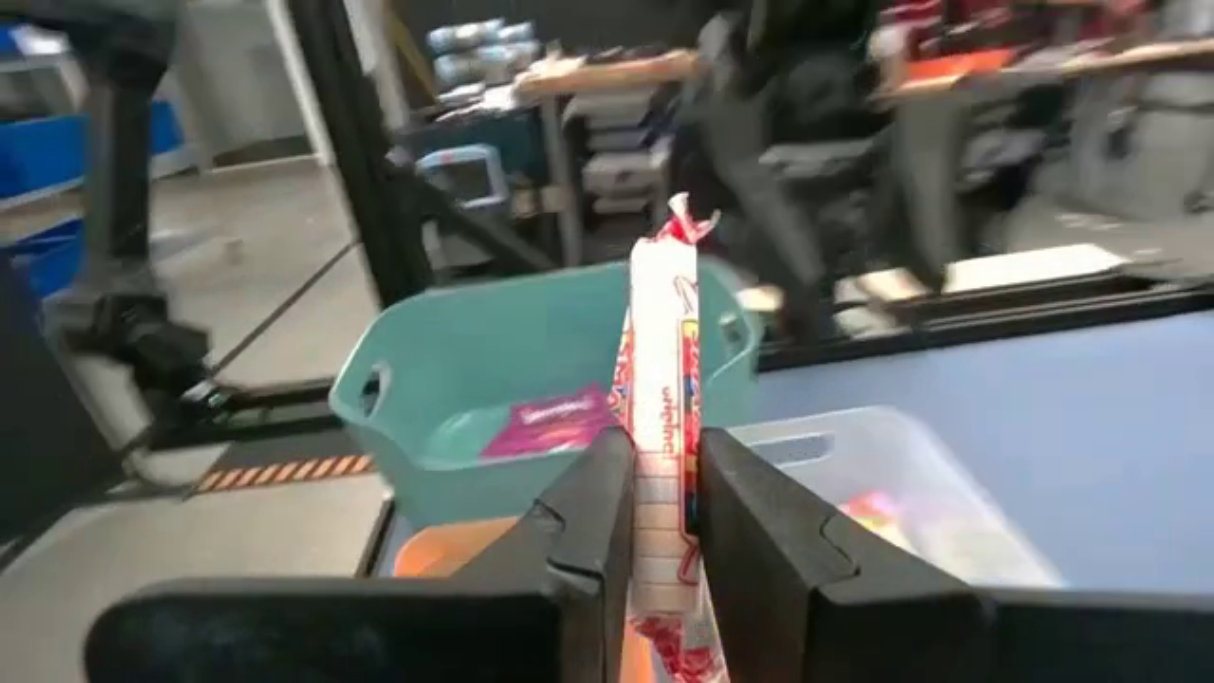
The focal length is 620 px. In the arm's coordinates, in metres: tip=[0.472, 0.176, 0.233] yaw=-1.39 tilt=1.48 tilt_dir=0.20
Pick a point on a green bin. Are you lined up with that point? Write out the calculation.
Green bin: pixel (475, 350)
Where the gripper would land if lowered vertically: (670, 448)
Offset right in the image ≈ -0.158 m
Offset up in the image ≈ 0.380 m
Image right, in the arm's axes = (cos(yaw), sin(yaw)) = (cos(-1.39), sin(-1.39)) = (0.180, -0.984)
Image up, in the arm's axes = (-sin(yaw), cos(yaw)) = (0.984, 0.180)
Move = offset right × image right + offset up × image up = -0.158 × (0.180, -0.984) + 0.380 × (0.984, 0.180) = (0.345, 0.224) m
New position = tip + move = (0.472, 0.176) + (0.345, 0.224) = (0.817, 0.400) m
Length of the move = √(0.345² + 0.224²) = 0.411 m
Lined up (within 0.02 m)? 0.411 ≥ 0.02, so no
